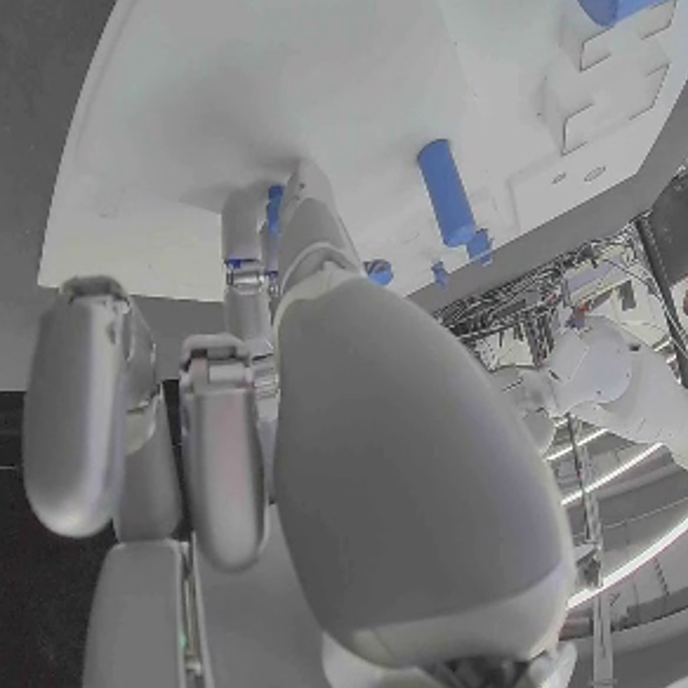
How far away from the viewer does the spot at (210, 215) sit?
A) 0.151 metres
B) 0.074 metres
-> A
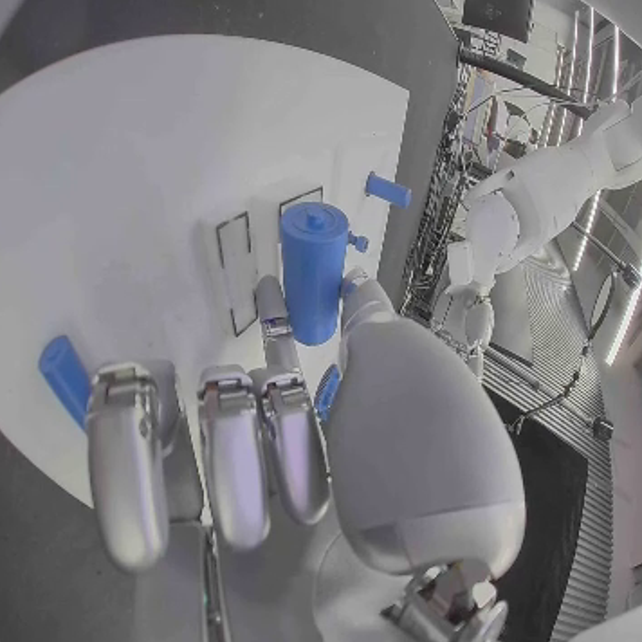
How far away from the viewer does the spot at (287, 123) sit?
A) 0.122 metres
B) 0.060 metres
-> A
